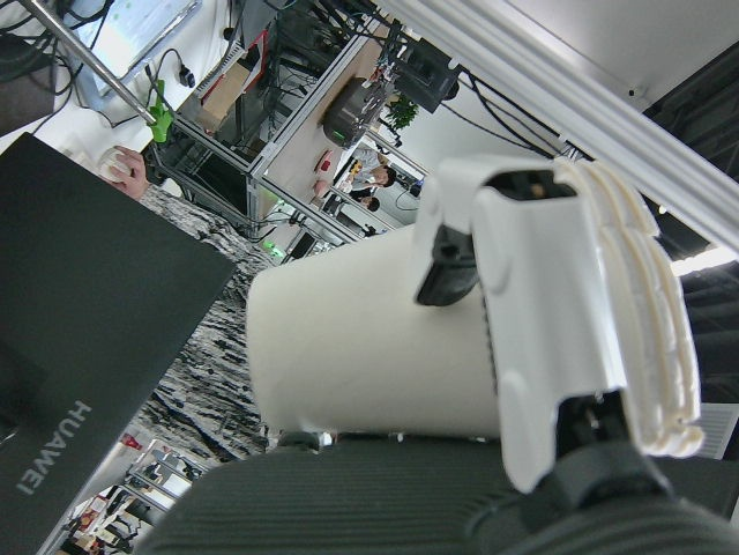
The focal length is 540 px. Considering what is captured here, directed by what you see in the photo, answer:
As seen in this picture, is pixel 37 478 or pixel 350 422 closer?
pixel 350 422

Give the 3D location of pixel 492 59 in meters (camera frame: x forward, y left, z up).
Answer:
(0.547, -0.124, 0.227)

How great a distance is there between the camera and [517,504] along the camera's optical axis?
0.275 ft

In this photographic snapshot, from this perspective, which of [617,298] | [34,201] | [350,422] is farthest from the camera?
[34,201]

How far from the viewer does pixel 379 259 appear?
13.8 centimetres

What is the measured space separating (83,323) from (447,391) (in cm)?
57.4

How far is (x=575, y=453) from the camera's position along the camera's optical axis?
7.8 cm

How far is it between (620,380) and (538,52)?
57.3 centimetres

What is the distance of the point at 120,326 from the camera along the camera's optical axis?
0.594 m

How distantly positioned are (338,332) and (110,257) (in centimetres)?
55.4

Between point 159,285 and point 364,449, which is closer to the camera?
point 364,449

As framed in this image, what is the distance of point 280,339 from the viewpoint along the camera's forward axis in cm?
14.3

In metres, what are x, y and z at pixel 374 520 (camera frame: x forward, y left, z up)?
(0.088, -0.001, -0.039)

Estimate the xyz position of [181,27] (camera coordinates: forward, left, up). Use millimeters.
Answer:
(886, 314, 421)

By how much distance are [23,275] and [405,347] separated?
0.618m

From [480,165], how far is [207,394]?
1.253 metres

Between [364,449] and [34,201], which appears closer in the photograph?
[364,449]

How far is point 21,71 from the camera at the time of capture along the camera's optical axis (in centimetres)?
63.0

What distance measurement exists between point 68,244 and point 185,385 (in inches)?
27.60

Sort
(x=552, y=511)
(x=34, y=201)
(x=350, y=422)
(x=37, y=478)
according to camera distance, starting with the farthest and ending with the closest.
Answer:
1. (x=34, y=201)
2. (x=37, y=478)
3. (x=350, y=422)
4. (x=552, y=511)

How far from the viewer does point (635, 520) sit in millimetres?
69

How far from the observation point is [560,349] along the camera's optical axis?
0.081m

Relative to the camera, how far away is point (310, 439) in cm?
14.0
